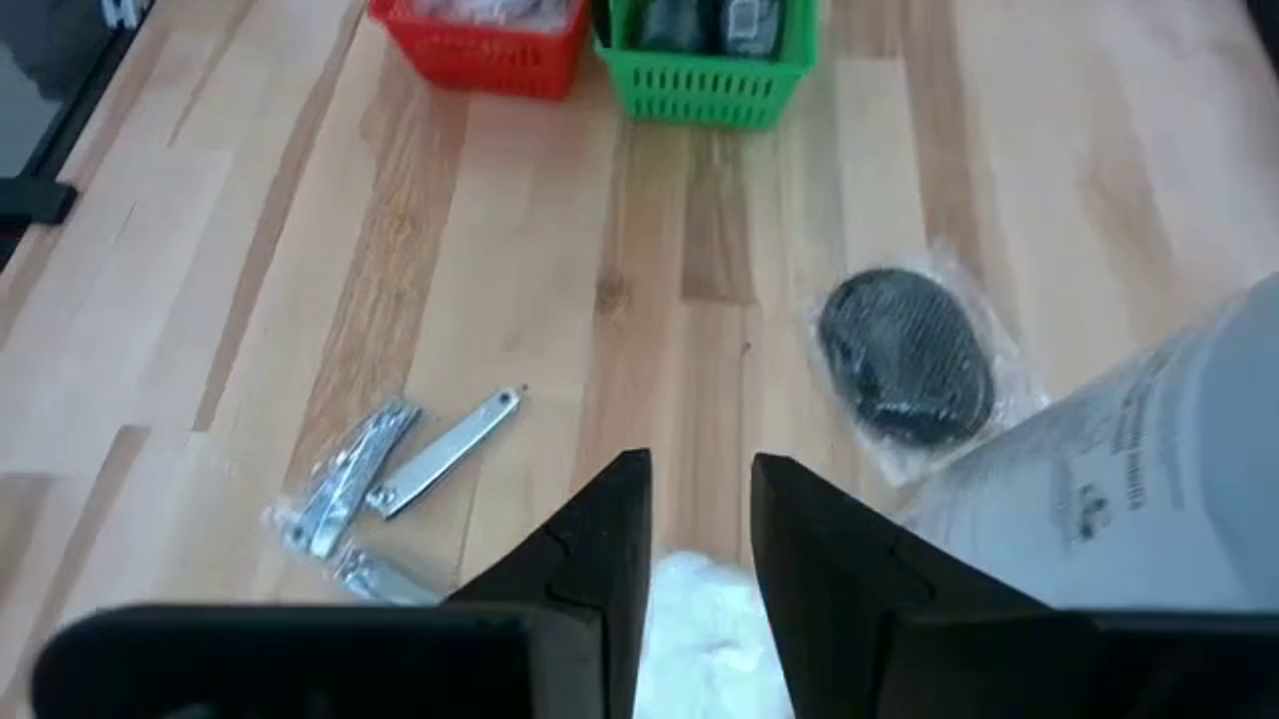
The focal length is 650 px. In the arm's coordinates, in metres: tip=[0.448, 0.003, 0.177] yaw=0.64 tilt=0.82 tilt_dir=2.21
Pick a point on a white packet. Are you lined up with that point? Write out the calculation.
White packet: pixel (698, 612)
Going straight down, the gripper lands at: (668, 594)
Gap right in the picture ~ 0.012 m
Gap up in the picture ~ -0.007 m
Picture right, in the arm's axes = (cos(yaw), sin(yaw)) = (cos(0.64), sin(0.64)) = (0.802, 0.597)
Picture up, in the arm's axes = (-sin(yaw), cos(yaw)) = (-0.597, 0.802)
Move = gap right * picture right + gap up * picture up = 0.012 * (0.802, 0.597) + (-0.007) * (-0.597, 0.802) = (0.014, 0.002) m
New position = tip + move = (0.448, 0.003) + (0.014, 0.002) = (0.462, 0.005) m
Length of the move = sqrt(0.014**2 + 0.002**2) = 0.014 m
Lined up (within 0.02 m)? 0.014 < 0.02, so yes
